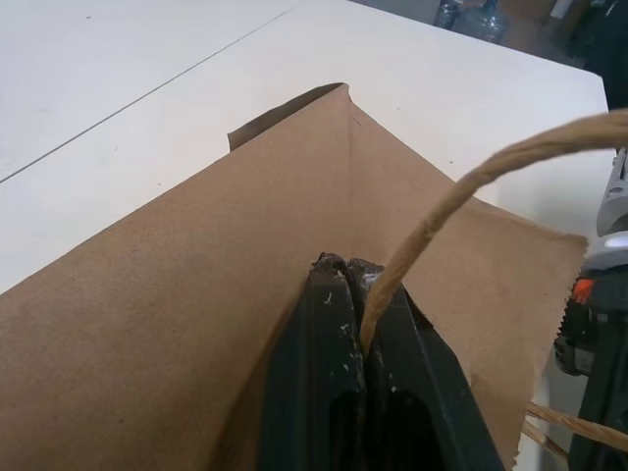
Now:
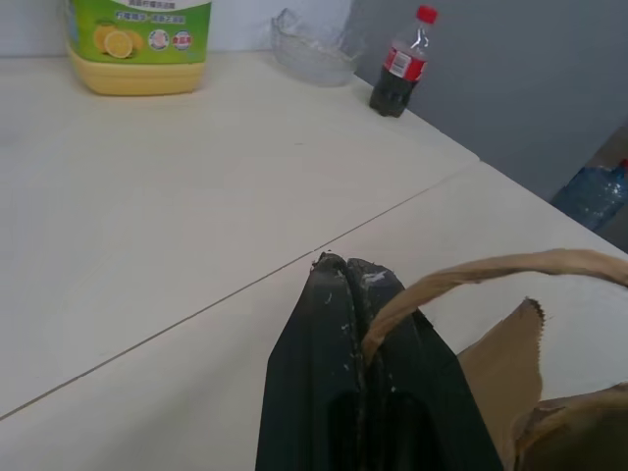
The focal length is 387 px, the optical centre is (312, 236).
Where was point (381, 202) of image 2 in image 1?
[210, 51]
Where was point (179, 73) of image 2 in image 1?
out of view
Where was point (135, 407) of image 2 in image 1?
out of view
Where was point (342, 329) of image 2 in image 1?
on the gripper
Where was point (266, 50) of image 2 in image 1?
out of view
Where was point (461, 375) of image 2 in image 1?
on the gripper
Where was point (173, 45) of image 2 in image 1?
out of view
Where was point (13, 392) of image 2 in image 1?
out of view
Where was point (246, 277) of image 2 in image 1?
[43, 155]
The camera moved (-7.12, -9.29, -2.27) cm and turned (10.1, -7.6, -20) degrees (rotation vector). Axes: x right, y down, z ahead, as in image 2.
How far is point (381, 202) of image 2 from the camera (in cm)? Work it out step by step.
Match in image 1: (210, 51)
Lens distortion: small
Corrected for the turn = (210, 51) rotated by (-10.1, 7.6, 20) degrees = (319, 117)
Shift in y = 117 - 202 = -85 px
Pixels from centre = 117 - 236 = -119 px
Depth = (focal length · move down - pixels from centre · move ahead) / shift = (387 · (-9.29) - (-119) · (-2.27)) / (-85) = (-3595.23 - 270.13) / (-85) = -3865.36 / (-85) = 45.5 cm
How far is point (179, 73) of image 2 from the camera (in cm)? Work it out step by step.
Match in image 1: out of view, so can't triangulate
Depth by eye ≈ 47.3 cm
